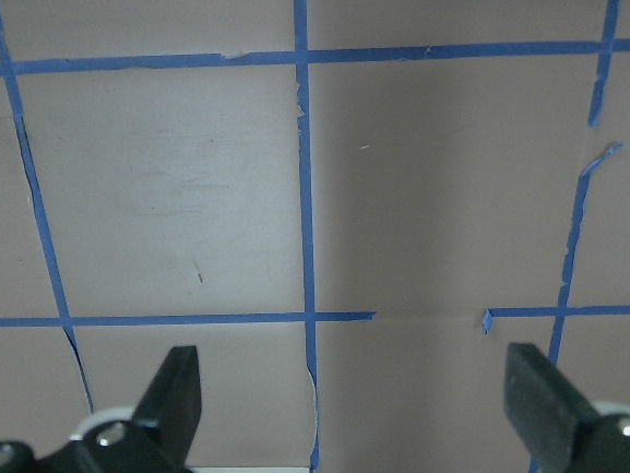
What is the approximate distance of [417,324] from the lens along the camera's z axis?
0.489 meters

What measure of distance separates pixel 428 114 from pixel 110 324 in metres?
0.352

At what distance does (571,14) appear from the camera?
38.6 cm

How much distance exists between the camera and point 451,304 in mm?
480

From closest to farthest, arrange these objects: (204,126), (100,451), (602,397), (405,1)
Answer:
(100,451), (405,1), (204,126), (602,397)

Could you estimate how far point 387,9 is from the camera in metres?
0.386

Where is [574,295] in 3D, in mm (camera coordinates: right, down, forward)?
(241, 55, 475)

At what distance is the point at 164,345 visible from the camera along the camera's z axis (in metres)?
0.501

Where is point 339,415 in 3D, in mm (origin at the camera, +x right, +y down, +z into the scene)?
(25, 185, 531)

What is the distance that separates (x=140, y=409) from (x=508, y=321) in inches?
17.25

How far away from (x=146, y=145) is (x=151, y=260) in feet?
0.347

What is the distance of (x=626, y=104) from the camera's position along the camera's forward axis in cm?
41.0

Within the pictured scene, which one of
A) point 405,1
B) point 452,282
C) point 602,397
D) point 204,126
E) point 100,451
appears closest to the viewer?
point 100,451

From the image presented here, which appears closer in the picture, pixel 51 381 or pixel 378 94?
pixel 378 94

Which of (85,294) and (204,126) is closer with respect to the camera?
(204,126)

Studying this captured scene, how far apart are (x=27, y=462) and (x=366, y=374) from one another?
1.444 feet

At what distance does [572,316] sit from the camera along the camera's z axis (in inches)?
19.00

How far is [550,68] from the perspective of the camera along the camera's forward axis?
0.401 meters

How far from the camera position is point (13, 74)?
16.05 inches

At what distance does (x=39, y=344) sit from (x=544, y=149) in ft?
1.646

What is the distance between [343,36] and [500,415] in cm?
40.2

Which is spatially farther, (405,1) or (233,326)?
(233,326)

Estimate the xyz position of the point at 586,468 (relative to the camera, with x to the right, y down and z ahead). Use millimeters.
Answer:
(44, 37, 82)
